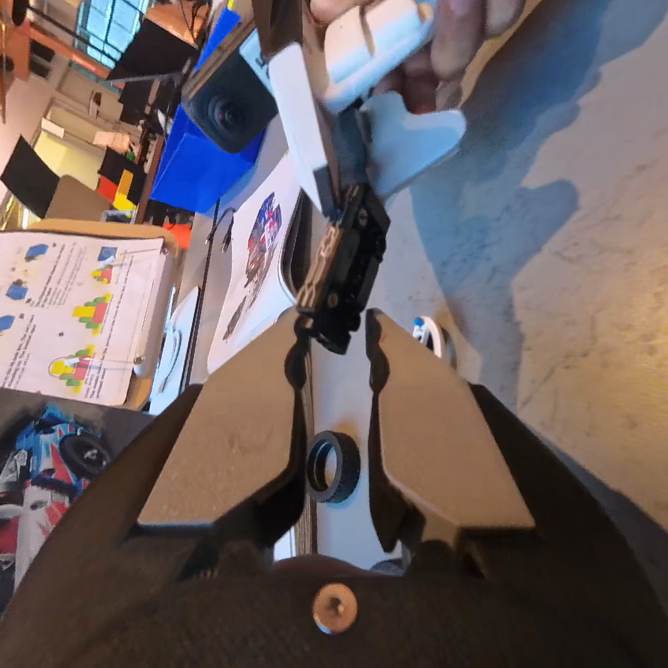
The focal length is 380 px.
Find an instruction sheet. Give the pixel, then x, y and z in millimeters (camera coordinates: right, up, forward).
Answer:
(32,310), at (-414, 30, 524)

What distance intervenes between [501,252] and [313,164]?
4.27 inches

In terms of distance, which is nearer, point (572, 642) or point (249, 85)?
point (572, 642)

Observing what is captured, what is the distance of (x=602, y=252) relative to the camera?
14.8 cm

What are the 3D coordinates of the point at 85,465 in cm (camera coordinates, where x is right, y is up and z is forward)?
(-24.6, -13.1, 37.1)

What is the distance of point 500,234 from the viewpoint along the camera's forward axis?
0.189 meters

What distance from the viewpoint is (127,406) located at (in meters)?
0.474

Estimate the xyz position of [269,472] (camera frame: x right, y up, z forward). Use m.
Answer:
(-0.012, -0.027, 0.071)

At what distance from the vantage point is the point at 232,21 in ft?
1.912

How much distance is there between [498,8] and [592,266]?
0.114 meters

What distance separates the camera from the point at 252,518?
0.066 metres

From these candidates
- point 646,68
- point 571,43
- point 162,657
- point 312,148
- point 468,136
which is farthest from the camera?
point 468,136

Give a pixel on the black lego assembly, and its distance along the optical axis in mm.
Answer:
(340, 272), 126 mm

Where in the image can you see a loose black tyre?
[333, 465]

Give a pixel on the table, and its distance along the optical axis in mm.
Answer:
(618,286), 140 mm

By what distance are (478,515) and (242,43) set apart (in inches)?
10.17

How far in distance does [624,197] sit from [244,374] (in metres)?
0.159

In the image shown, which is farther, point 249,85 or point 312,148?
point 249,85

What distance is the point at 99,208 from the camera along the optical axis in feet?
6.599

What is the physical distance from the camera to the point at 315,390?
282mm

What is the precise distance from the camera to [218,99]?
23.0 cm
